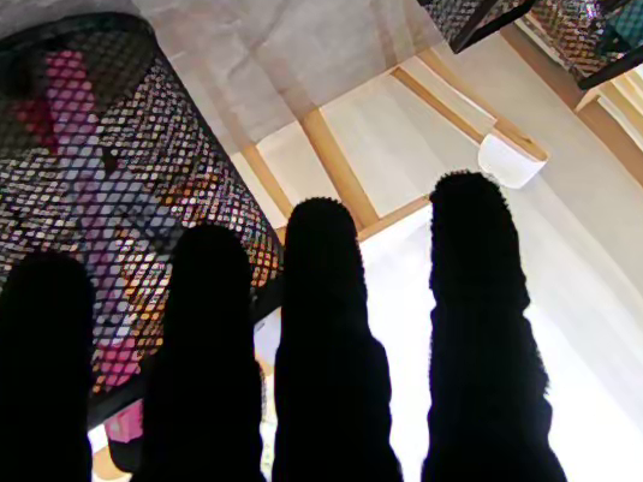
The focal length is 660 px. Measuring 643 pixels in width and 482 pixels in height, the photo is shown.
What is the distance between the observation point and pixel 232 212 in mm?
196

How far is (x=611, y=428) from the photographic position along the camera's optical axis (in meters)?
0.45

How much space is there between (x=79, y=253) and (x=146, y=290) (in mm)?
21

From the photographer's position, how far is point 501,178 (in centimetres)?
50.3

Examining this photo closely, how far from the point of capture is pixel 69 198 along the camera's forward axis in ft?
0.61

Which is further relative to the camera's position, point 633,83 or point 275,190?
point 633,83

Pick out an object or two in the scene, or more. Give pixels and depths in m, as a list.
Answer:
- pen cup [76, 153]: 0.184 m

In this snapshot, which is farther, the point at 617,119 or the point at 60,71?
the point at 617,119

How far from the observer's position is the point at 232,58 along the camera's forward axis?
0.941 ft

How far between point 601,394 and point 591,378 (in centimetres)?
1.2

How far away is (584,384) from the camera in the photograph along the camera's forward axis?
457 millimetres

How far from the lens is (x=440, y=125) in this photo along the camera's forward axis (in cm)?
51.4

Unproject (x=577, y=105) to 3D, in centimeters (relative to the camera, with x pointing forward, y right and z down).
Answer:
(53.1, 21.4, -11.4)

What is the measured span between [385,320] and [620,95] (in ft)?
0.94

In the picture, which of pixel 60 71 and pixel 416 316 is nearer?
pixel 60 71

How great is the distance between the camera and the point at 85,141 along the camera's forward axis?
0.18 m

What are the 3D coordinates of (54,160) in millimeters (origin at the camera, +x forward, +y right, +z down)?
(184, -74, -23)

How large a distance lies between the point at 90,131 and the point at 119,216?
0.03 metres
